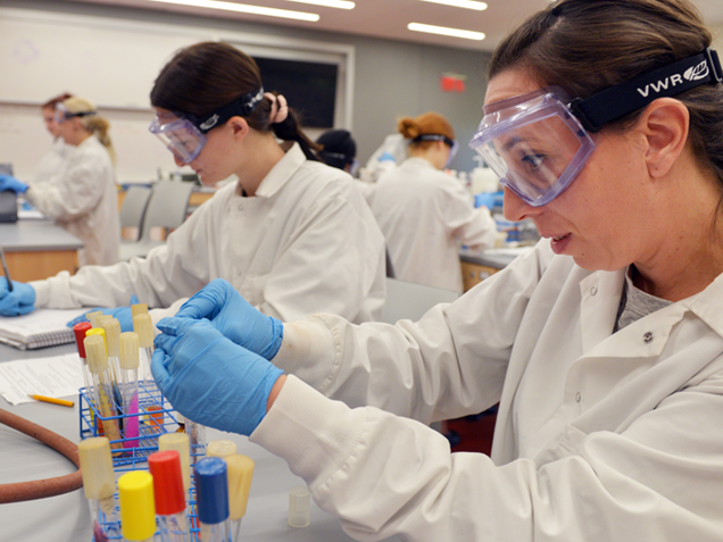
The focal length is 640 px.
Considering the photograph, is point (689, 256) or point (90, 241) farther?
point (90, 241)

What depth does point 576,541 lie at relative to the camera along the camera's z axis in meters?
0.66

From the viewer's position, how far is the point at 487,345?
1134 millimetres

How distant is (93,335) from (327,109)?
298 inches

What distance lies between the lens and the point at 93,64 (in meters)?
6.57

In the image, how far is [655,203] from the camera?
2.68 feet

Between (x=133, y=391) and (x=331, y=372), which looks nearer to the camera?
(x=133, y=391)

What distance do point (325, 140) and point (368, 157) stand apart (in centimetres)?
438

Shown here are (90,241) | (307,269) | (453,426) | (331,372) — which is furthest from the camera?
(90,241)

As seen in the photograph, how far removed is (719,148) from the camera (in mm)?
840

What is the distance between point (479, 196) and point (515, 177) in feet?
11.5

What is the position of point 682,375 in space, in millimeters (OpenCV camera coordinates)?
(391, 127, 779)

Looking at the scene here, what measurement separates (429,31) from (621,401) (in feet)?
25.3

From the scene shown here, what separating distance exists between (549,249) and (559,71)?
0.40 metres

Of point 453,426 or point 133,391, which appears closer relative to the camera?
point 133,391

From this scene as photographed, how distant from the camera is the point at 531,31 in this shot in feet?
2.83

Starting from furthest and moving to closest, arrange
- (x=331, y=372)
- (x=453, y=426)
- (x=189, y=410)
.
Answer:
(x=453, y=426)
(x=331, y=372)
(x=189, y=410)

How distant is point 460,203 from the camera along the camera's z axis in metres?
3.40

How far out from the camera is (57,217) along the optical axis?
3770 mm

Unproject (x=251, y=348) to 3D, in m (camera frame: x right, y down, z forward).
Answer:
(-0.18, 0.13, 1.04)

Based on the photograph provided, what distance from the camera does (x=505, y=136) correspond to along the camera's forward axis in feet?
2.77

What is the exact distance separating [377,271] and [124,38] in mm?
6053

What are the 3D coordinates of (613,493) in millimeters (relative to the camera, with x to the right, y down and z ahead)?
(263, 233, 667)
